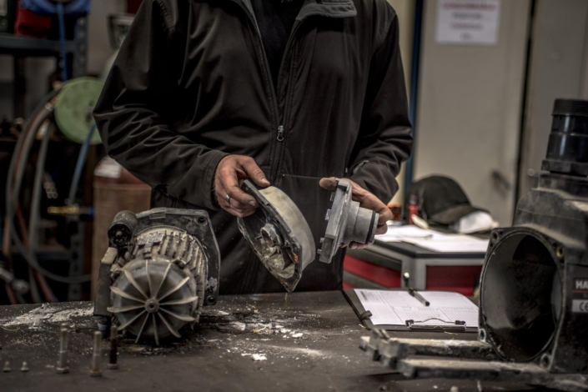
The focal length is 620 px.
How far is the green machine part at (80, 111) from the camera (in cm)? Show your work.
Opposite edges: (80, 77), (80, 143)
Actual size ~ 27.9 cm
Size in pixels = 143 - 77 = 66 px
Depth = focal length * actual size / size in pixels = 620 * 27.9 / 66 = 262.1 cm
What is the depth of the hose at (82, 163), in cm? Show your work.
Opposite edges: (92, 122), (69, 204)
Actual size ~ 36.8 cm
Size in pixels = sqrt((92 - 69)**2 + (204 - 122)**2) = 85 px
Depth = focal length * actual size / size in pixels = 620 * 36.8 / 85 = 268.4 cm
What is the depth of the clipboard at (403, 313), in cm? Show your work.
Opposite edges: (355, 309), (478, 312)
Actual size ~ 24.7 cm
Size in pixels = sqrt((478 - 355)**2 + (312 - 309)**2) = 123 px
Depth = focal length * actual size / size in pixels = 620 * 24.7 / 123 = 124.5 cm
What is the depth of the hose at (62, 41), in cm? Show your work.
Opposite edges: (59, 2), (64, 81)
Actual size ~ 33.0 cm
Size in pixels = sqrt((64 - 59)**2 + (81 - 2)**2) = 79 px
Depth = focal length * actual size / size in pixels = 620 * 33.0 / 79 = 259.0 cm
